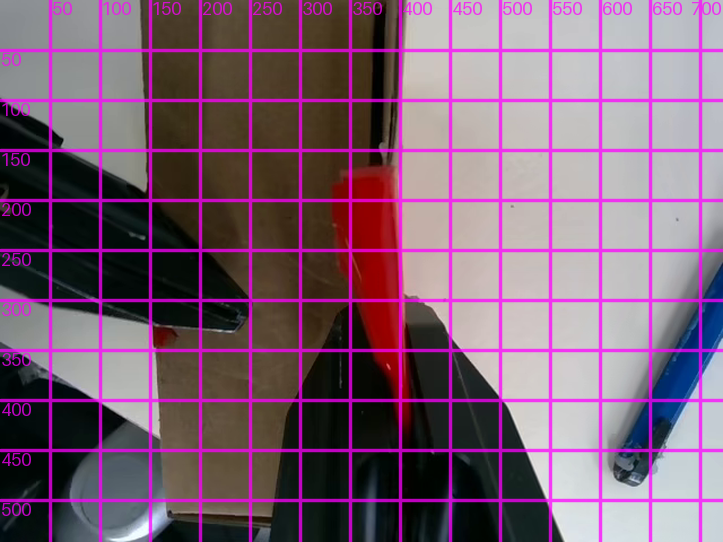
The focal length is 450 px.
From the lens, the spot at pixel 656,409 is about 18 cm away.
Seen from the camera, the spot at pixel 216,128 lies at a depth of 10 cm.
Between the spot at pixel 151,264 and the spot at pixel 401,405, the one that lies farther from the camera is the spot at pixel 151,264.
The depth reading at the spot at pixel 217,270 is 10 cm.
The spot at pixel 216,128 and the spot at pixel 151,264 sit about 3 cm from each other.
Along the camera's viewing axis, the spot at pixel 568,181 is 19 cm out.
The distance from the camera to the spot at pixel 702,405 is 19 cm.
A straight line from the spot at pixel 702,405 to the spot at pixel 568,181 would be 11 cm long.
